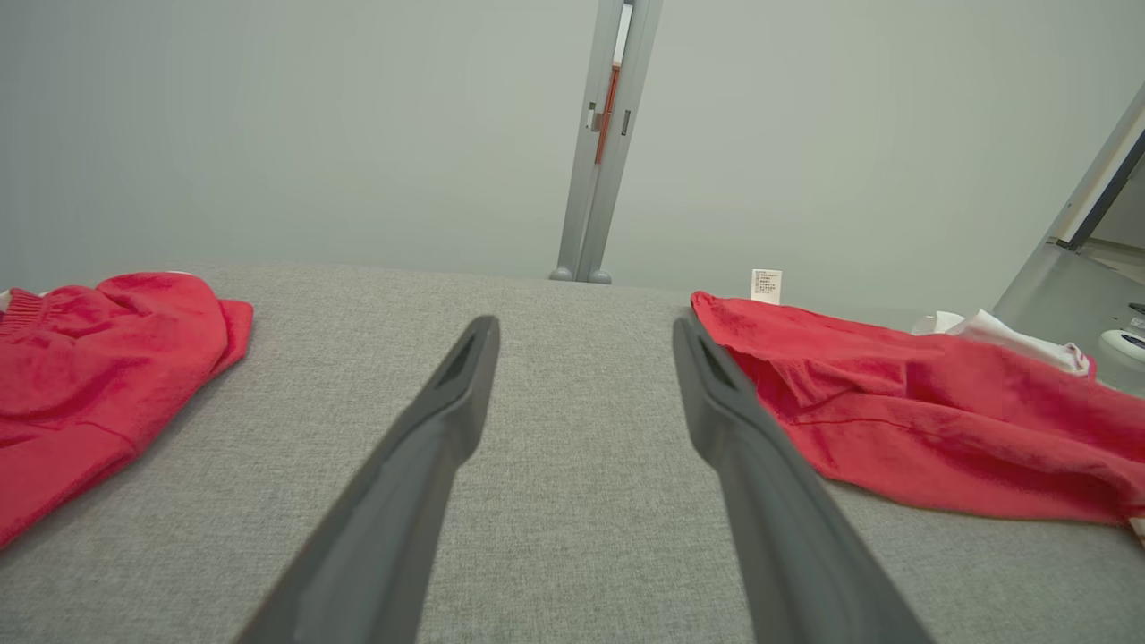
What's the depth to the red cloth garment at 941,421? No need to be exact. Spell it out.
two hundred fifty-two millimetres
